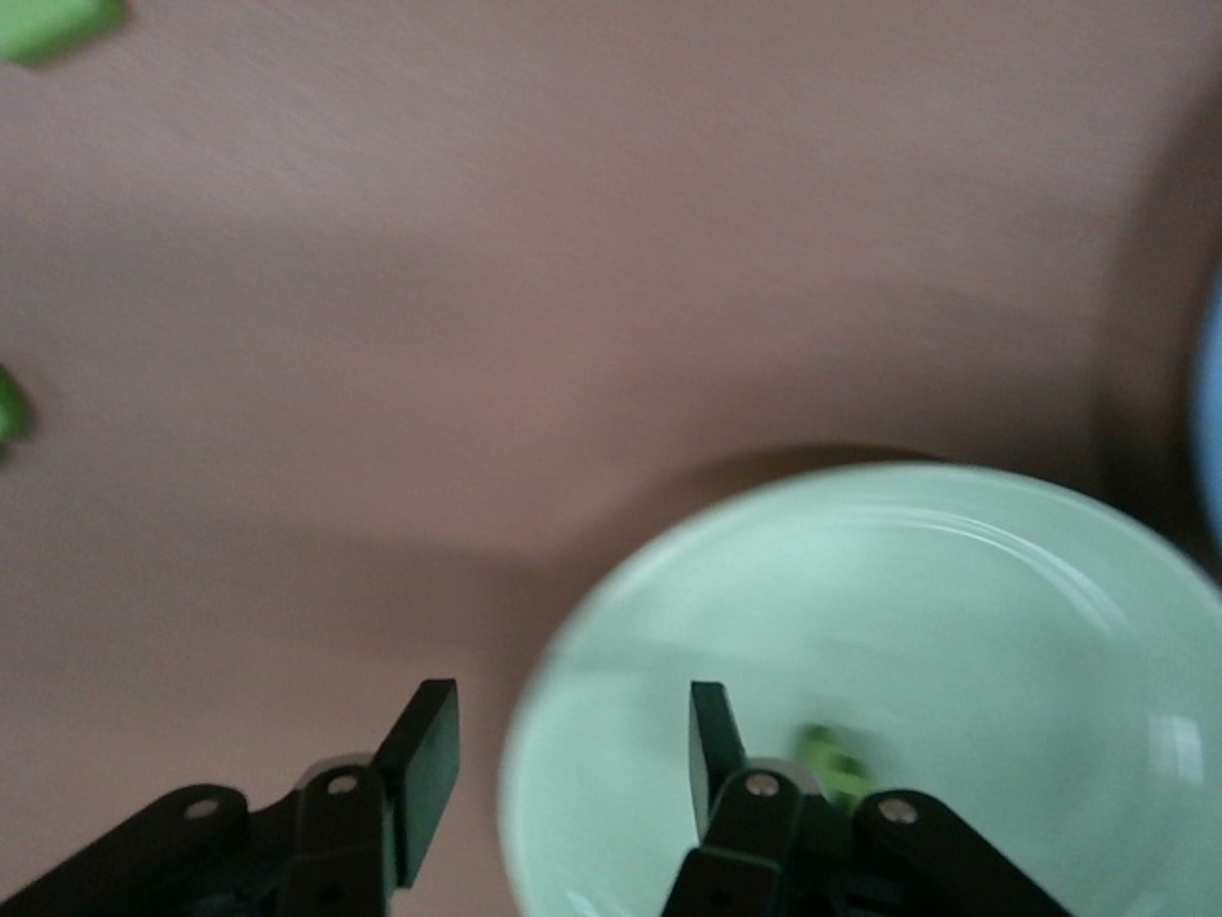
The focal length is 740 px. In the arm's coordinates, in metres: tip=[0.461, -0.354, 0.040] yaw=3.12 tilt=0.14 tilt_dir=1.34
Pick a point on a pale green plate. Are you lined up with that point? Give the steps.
Pale green plate: pixel (999, 640)
Spot straight below the gripper: (580, 684)
Error right in the image ~ 0.114 m
Error up in the image ~ 0.002 m
Image right, in the arm's axes = (cos(yaw), sin(yaw)) = (cos(3.12), sin(3.12)) = (-1.000, 0.022)
Image up, in the arm's axes = (-sin(yaw), cos(yaw)) = (-0.022, -1.000)
Move = error right * image right + error up * image up = 0.114 * (-1.000, 0.022) + 0.002 * (-0.022, -1.000) = (-0.114, 0.001) m
Target = tip + move = (0.461, -0.354) + (-0.114, 0.001) = (0.347, -0.353) m
Length of the move = sqrt((-0.114)**2 + 0.001**2) = 0.114 m
Lined up (within 0.02 m)? 0.114 >= 0.02, so no
